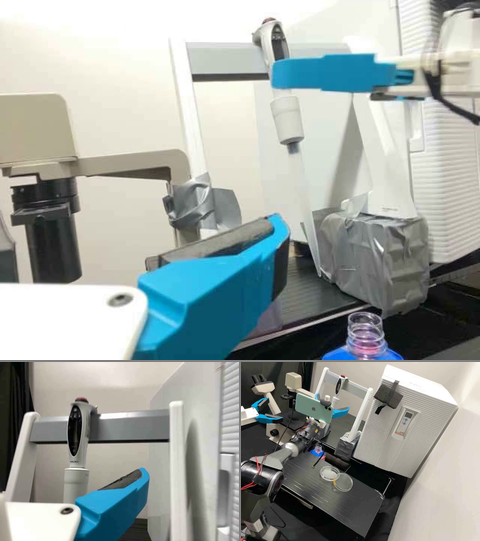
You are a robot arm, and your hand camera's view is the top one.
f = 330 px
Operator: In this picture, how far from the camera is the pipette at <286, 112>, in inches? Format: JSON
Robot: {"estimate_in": 16.1}
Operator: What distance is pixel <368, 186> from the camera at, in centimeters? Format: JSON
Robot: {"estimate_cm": 52.3}
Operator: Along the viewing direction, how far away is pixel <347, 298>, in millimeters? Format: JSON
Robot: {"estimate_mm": 479}
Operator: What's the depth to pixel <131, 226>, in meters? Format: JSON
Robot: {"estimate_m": 1.126}
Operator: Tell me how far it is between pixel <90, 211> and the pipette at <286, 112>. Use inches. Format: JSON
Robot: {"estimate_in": 35.2}
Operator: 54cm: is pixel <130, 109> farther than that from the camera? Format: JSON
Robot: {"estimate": true}
